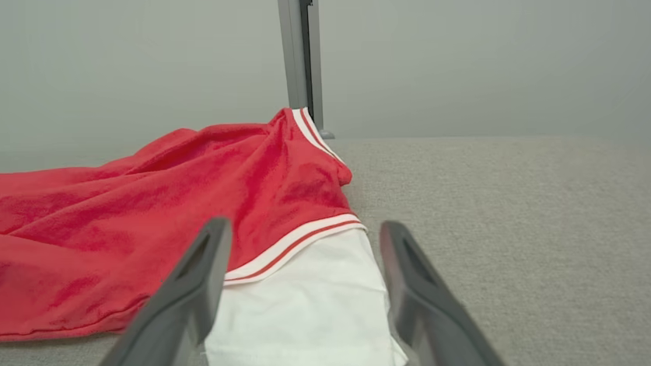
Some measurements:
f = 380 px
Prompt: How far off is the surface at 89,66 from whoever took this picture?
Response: about 73.2 cm

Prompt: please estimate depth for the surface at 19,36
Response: about 71.0 cm

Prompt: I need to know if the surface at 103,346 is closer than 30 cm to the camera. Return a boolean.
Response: true

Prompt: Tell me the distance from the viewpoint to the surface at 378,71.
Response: about 69.6 cm

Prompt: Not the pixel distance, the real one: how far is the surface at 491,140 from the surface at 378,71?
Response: about 29.9 cm

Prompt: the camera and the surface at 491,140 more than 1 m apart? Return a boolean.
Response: false

